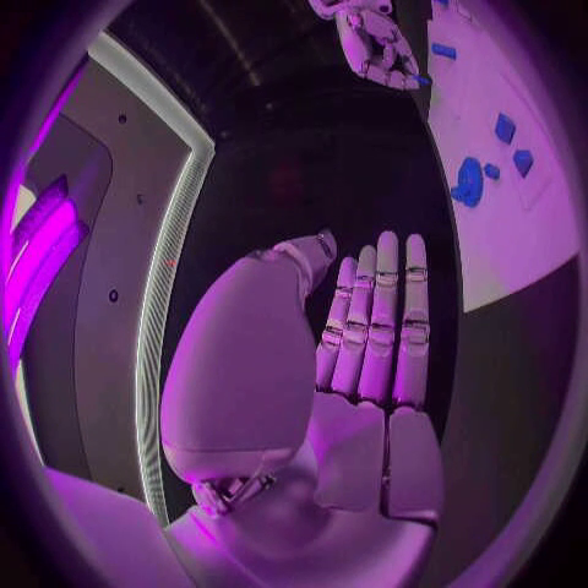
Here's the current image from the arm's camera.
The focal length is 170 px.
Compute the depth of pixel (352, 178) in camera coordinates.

768 mm

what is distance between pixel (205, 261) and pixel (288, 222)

681 mm

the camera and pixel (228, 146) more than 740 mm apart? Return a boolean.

true

